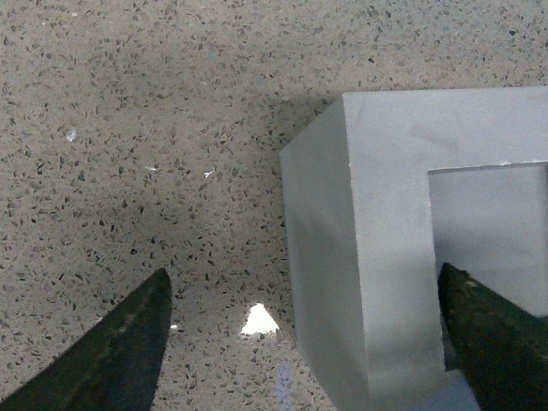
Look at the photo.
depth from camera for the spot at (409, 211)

90 millimeters.

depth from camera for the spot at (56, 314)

143 millimeters.

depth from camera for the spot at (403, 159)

90 millimeters.

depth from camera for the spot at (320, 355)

125 millimeters.

